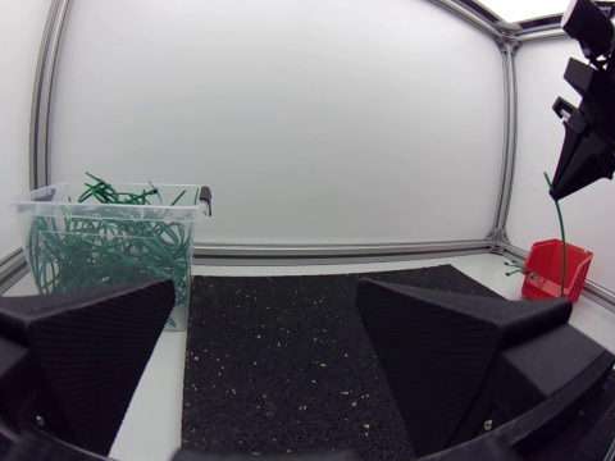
- the bin at (110, 250) distance from lens: 283 millimeters
- straight-line distance the spot at (283, 418) to the bin at (110, 250): 264 millimeters
- farther object (the spot at (354, 245) | the spot at (386, 341)): the spot at (354, 245)
